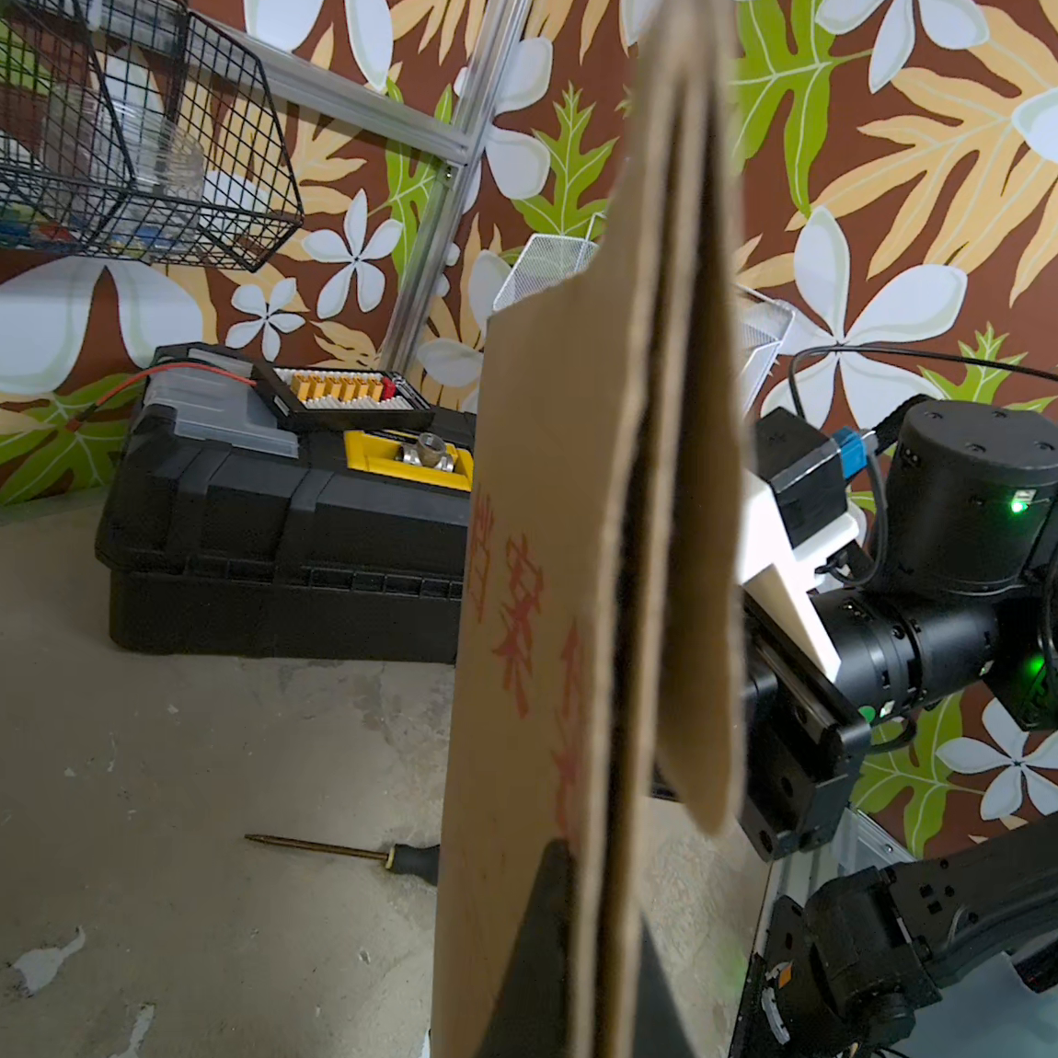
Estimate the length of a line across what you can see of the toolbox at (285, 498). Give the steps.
Real span ≈ 22.8 cm
Edge pixels: (269, 655), (300, 369)
Span in the image = √((300 − 269)² + (655 − 369)²) = 288 px
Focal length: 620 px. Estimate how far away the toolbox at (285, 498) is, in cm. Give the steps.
Distance = focal length × real span / span in the image = 620 × 22.8 / 288 = 49.1 cm
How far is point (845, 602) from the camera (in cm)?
26.4
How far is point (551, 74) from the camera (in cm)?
71.0
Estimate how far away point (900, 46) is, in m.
0.552
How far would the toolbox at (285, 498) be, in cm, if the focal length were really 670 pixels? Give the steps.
Distance = focal length × real span / span in the image = 670 × 22.8 / 288 = 53.0 cm
